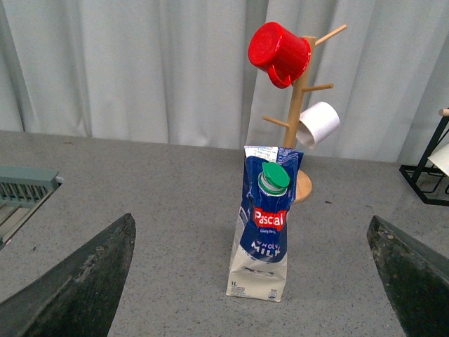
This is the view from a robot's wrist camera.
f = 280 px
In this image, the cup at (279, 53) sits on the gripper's right.
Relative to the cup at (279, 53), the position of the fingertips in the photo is lower.
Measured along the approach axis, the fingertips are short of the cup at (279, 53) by 346mm.
